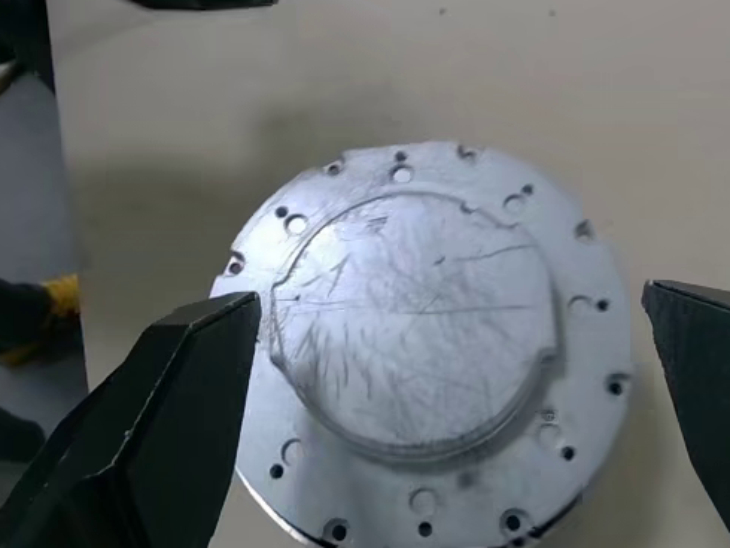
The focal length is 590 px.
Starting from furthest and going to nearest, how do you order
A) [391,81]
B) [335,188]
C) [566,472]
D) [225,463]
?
[391,81], [335,188], [566,472], [225,463]

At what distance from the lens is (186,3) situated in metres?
0.13

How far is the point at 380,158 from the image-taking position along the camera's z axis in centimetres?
13.9

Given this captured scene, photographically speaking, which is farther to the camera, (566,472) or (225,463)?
(566,472)

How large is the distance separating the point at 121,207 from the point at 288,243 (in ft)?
0.34

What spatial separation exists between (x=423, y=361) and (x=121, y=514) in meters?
0.07

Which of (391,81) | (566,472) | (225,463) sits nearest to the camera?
(225,463)

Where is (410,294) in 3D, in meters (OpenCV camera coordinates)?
(0.010, 0.004, 0.121)

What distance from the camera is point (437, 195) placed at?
12.8 cm

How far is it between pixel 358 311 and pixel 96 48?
0.20 m

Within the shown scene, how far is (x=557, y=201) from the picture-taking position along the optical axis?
0.12 m

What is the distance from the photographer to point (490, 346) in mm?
115

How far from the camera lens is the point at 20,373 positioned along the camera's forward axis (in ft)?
3.06

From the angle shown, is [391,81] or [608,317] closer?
[608,317]

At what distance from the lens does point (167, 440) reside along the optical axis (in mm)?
67

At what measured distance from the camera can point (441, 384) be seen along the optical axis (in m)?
0.11

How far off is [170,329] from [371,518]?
0.180 feet

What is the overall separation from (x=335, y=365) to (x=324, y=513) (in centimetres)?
2.7

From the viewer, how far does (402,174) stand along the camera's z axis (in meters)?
0.14

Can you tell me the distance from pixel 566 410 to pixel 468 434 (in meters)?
0.02

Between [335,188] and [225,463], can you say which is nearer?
[225,463]

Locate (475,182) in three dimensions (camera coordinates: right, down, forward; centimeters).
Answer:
(2.5, -2.0, 12.7)

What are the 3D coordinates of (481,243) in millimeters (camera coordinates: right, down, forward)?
(25, -6, 123)
